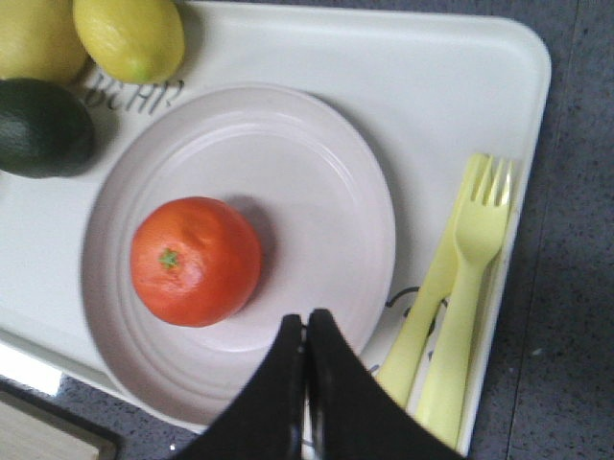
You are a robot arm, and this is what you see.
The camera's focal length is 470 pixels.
(1) I'd like the distance from the camera to the spot at 129,416. [millimetres]
Solution: 293
(2) Give me the direct distance from the spot at 129,416 to the spot at 382,108. [millimetres]
Solution: 244
(3) How far does the camera sit from the spot at 553,295 (millimetres)?
Solution: 239
(4) is the spot at 35,269 nearer to camera compared to the spot at 610,190
Reply YES or NO.
Solution: NO
